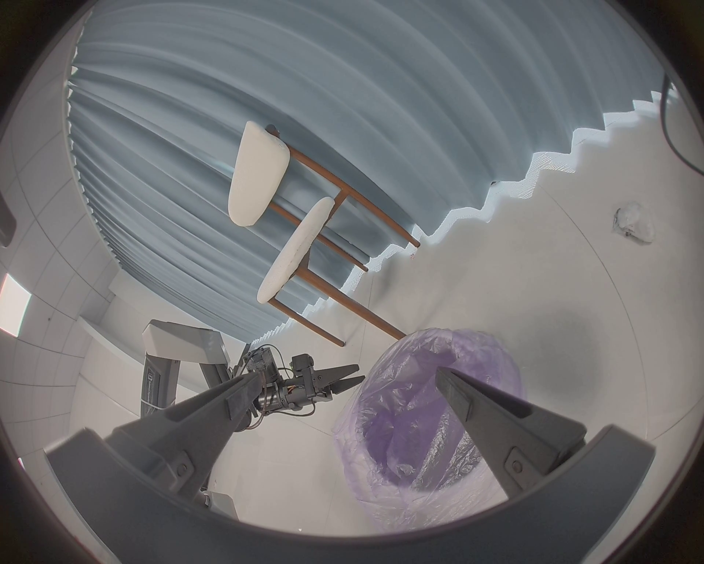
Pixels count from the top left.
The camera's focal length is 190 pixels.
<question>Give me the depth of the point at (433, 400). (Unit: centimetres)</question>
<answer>About 19.2 centimeters from the camera.</answer>
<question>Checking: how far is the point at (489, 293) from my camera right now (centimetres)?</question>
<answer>I'd say 43.4 centimeters.</answer>
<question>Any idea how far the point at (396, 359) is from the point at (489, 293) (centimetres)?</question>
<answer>It comes to 35.0 centimeters.</answer>
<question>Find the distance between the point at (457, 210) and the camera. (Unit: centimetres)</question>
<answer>The point at (457, 210) sits about 66.0 centimeters away.</answer>
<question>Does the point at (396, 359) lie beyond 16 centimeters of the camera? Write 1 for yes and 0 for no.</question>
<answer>1</answer>
